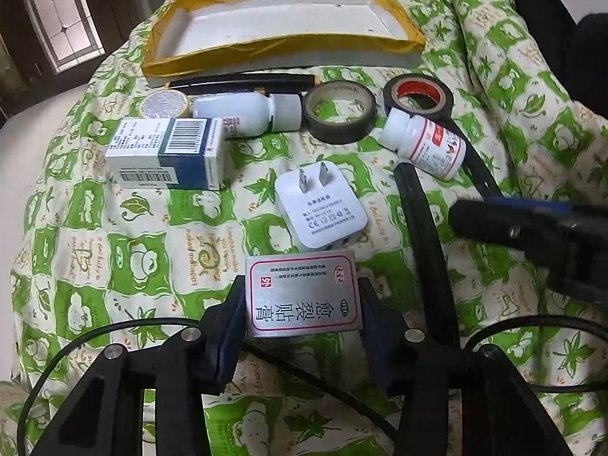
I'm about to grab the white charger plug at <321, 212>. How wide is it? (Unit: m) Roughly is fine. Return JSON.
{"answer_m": 0.04}
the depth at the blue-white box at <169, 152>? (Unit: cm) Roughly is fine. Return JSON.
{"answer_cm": 14}
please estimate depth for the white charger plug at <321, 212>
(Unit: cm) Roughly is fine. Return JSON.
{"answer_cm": 15}
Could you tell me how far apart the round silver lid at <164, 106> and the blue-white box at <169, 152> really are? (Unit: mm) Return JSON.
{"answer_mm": 58}
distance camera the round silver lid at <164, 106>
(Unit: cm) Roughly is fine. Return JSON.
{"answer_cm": 17}
